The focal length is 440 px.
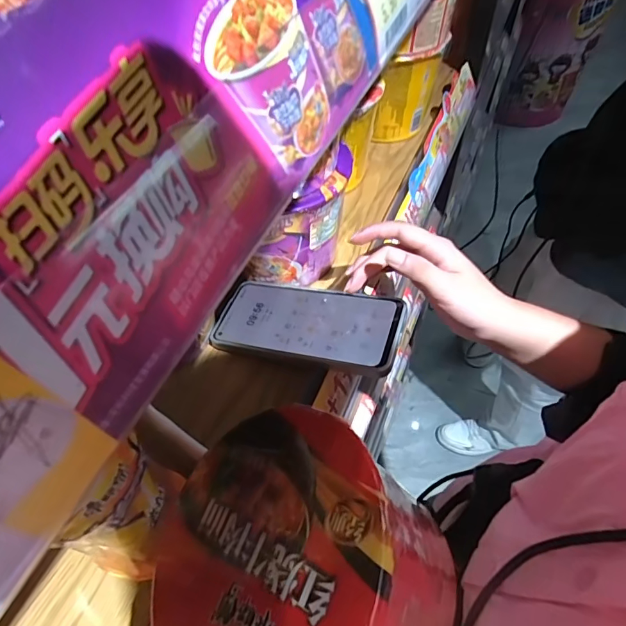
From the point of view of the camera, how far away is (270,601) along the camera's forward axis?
178 mm

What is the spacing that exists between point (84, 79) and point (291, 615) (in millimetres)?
188

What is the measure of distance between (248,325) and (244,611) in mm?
235

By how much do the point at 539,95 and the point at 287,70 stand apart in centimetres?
245.7

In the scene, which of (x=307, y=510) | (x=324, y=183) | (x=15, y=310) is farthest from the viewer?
(x=324, y=183)

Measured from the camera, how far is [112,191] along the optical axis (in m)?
0.09

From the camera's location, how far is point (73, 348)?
81mm

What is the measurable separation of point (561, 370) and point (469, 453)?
106.9 cm

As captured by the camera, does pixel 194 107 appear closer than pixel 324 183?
Yes

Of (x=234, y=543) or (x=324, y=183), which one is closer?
(x=234, y=543)

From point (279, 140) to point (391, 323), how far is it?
0.792 feet

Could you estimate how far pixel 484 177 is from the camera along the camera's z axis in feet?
6.00

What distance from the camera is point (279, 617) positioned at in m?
0.17

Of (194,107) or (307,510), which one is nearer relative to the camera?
(194,107)

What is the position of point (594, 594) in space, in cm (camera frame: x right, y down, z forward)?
(12.8, 12.8, 19.5)

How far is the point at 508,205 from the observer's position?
74.97 inches

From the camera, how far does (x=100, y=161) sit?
8.6 cm

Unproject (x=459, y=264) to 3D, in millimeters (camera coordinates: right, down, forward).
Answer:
(113, -37, 339)

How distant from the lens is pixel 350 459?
18.9 centimetres

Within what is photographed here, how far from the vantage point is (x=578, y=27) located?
1.82 meters

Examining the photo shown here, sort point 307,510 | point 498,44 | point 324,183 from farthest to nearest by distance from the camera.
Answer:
point 498,44, point 324,183, point 307,510

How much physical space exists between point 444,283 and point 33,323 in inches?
11.60

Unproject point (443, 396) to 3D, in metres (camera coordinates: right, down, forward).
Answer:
(0.432, 0.276, 1.434)
